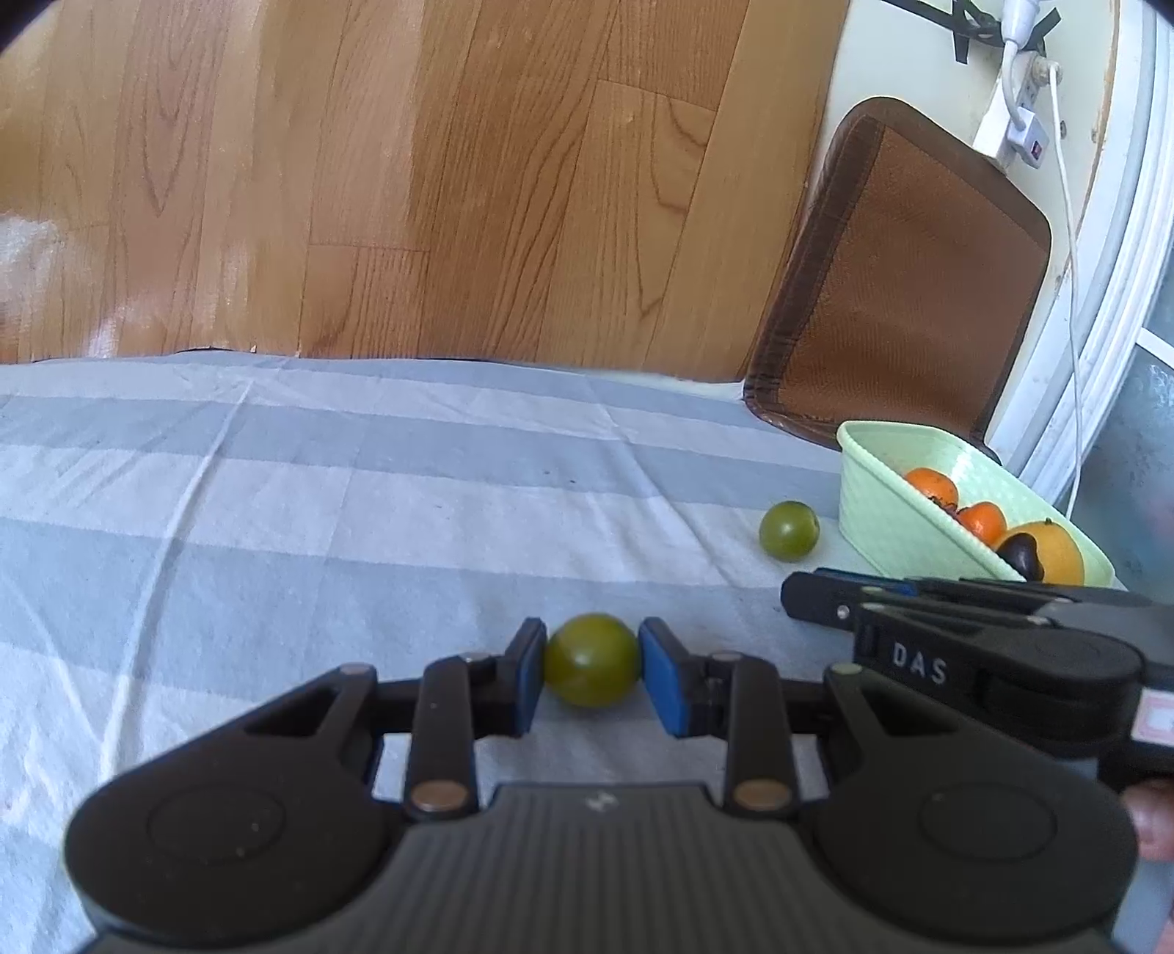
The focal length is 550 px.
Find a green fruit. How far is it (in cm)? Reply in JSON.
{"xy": [593, 657], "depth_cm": 13.7}
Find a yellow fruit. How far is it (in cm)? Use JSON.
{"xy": [1062, 561], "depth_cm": 20.4}
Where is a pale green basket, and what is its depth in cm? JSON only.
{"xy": [899, 531], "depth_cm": 23.6}
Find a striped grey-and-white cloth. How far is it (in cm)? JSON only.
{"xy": [218, 528], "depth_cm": 16.9}
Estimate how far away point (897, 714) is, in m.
0.077
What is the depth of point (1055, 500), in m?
0.507
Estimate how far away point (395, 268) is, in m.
0.332
